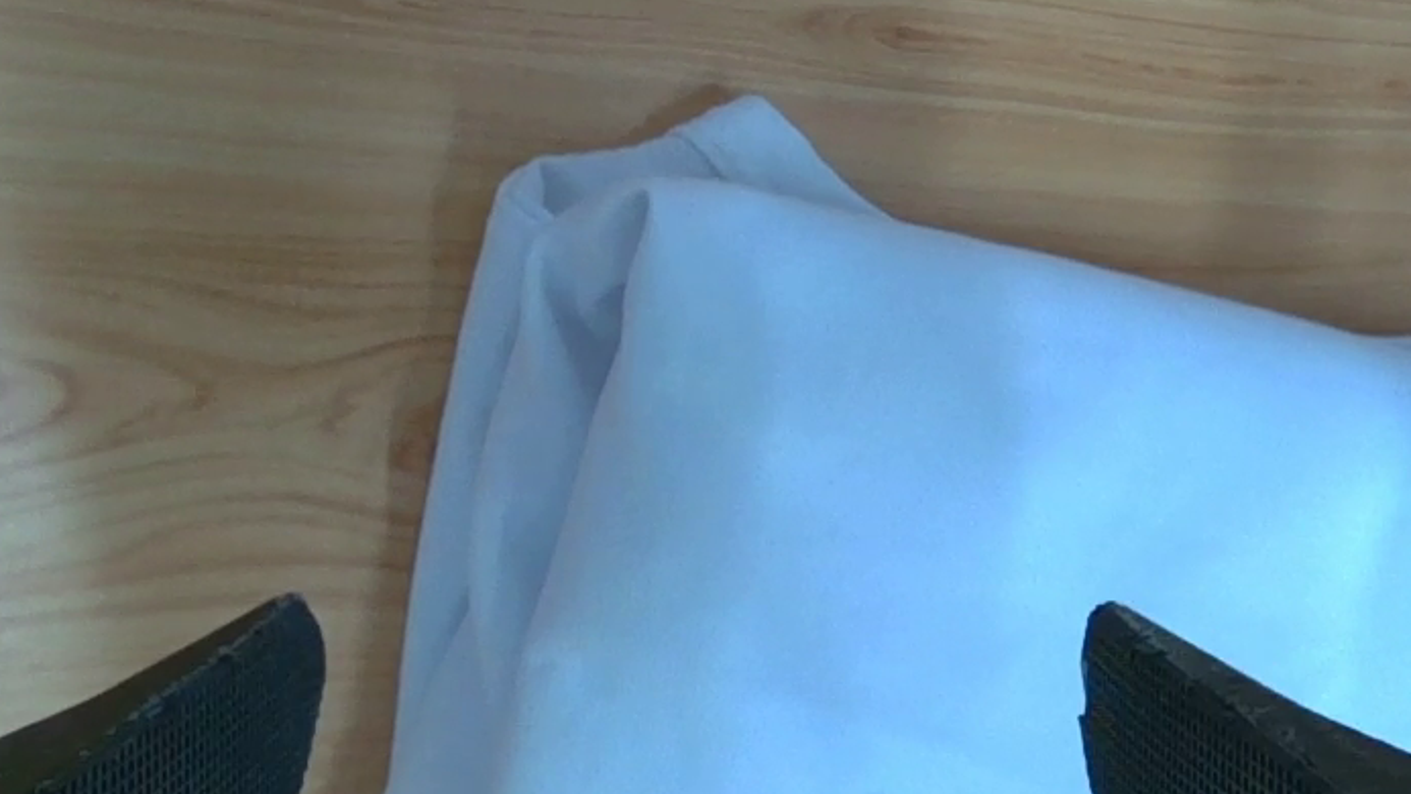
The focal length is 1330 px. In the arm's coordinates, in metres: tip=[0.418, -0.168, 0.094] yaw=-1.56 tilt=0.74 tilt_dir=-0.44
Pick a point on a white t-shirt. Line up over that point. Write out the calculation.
White t-shirt: at (974, 729)
Spot straight below the gripper: (584, 533)
Gap right in the image: about 0.069 m
Gap up in the image: about -0.041 m
Image right, in the arm's axes = (cos(yaw), sin(yaw)) = (cos(-1.56), sin(-1.56)) = (0.011, -1.000)
Image up, in the arm's axes = (-sin(yaw), cos(yaw)) = (1.000, 0.011)
Move = gap right * image right + gap up * image up = 0.069 * (0.011, -1.000) + (-0.041) * (1.000, 0.011) = (-0.040, -0.069) m
Target = tip + move = (0.418, -0.168) + (-0.040, -0.069) = (0.378, -0.237) m
Length of the move = sqrt((-0.040)^2 + (-0.069)^2) = 0.080 m
Lined up before the move (within 0.02 m)? 0.080 >= 0.02, so no
